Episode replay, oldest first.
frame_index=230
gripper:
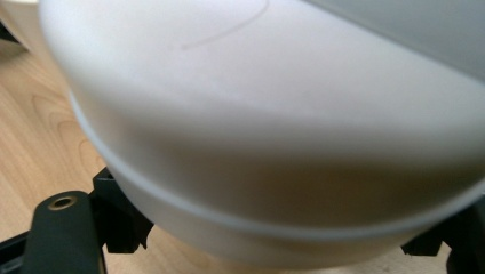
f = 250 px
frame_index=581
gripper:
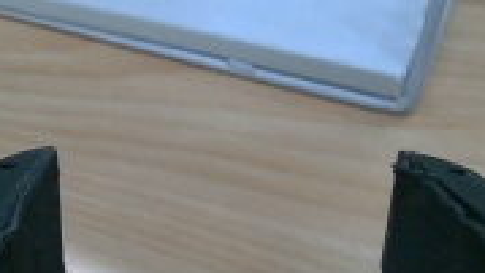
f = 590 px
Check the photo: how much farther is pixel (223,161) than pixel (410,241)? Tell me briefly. by 9.0 cm
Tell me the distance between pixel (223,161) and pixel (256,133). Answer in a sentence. It comes to 1.6 cm.
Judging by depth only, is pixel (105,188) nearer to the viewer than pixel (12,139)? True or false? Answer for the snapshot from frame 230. True
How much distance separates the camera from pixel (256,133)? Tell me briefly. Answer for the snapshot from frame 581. 19.6 cm, roughly.
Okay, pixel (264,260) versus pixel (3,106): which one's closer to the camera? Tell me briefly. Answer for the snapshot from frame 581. Pixel (264,260), it seems.
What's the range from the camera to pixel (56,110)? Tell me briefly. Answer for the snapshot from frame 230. Around 19.6 cm.
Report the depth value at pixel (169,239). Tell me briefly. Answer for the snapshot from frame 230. Roughly 13.6 cm from the viewpoint.
